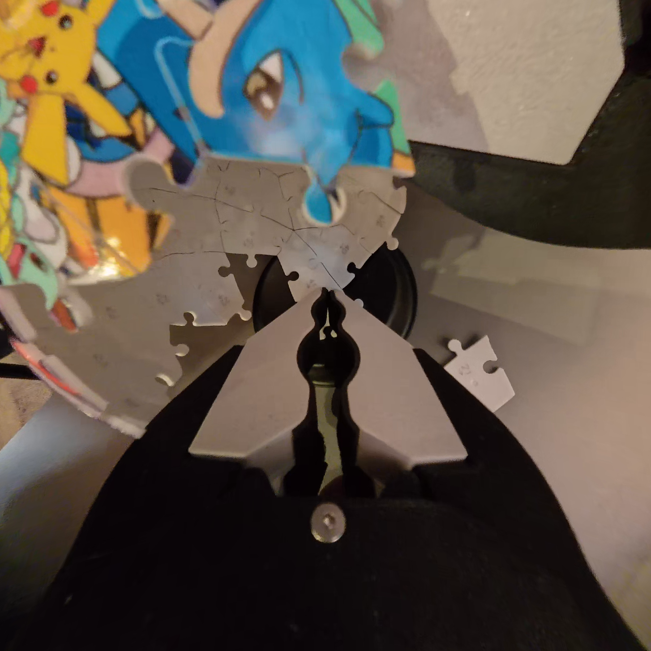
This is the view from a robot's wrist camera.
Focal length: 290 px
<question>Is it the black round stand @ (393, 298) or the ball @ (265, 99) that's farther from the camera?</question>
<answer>The black round stand.</answer>
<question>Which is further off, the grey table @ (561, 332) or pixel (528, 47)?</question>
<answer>The grey table @ (561, 332).</answer>
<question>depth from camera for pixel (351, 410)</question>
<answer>Around 2.9 in.</answer>
